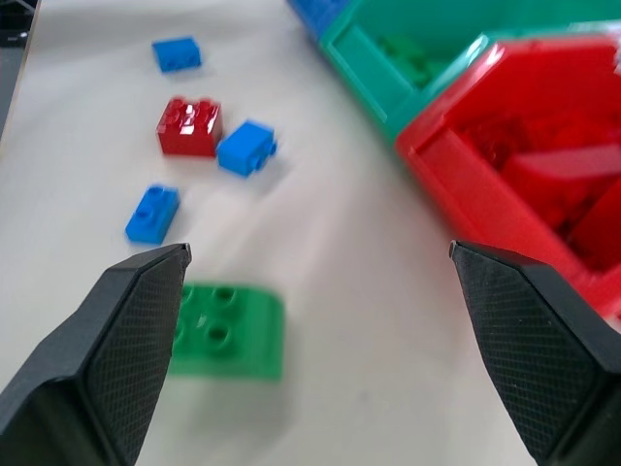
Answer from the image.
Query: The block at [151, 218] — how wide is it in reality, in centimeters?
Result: Around 1.7 centimeters.
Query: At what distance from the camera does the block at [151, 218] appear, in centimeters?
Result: Around 17.7 centimeters.
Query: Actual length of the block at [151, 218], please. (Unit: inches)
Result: Around 1.2 inches.
